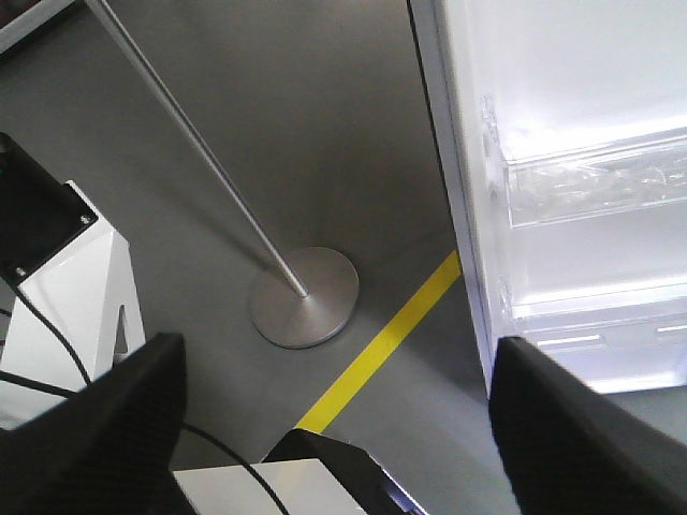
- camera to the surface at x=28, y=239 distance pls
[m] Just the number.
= 0.47
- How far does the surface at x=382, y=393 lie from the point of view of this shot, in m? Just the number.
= 1.12
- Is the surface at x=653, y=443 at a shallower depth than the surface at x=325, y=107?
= Yes
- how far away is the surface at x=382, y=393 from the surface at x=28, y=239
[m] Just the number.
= 0.81
